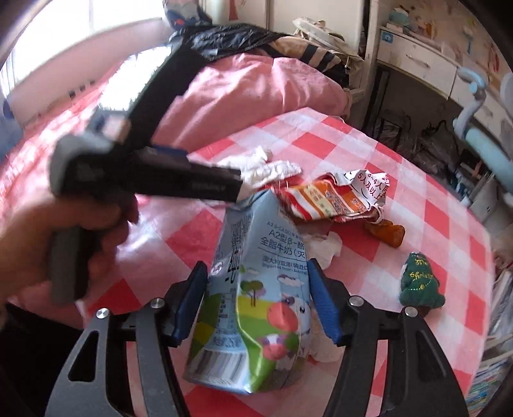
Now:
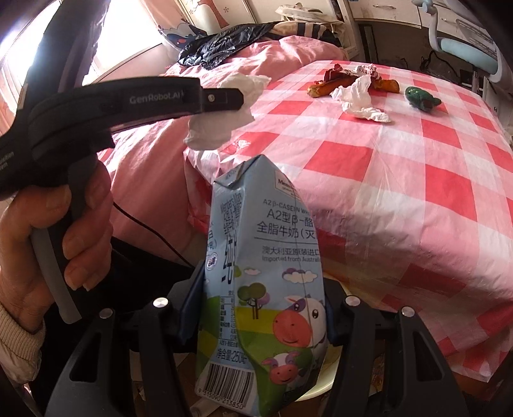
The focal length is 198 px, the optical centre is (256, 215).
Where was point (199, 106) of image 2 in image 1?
moved
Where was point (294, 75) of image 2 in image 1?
[259, 131]
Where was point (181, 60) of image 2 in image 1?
[170, 43]
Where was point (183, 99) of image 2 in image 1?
moved
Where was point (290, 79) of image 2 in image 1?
[247, 141]
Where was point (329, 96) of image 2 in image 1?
hidden
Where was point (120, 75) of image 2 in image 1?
[106, 40]
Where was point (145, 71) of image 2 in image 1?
[132, 43]
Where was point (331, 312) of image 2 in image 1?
on the gripper
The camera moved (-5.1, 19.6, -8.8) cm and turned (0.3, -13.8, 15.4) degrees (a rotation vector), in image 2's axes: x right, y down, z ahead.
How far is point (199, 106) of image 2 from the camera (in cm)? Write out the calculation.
Same point in image 1: it moved, so can't triangulate
Estimated depth: about 8.4 cm
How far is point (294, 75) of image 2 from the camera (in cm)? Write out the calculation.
Same point in image 1: (259, 131)
Lens distortion: too large to triangulate
Estimated depth: about 37.5 cm
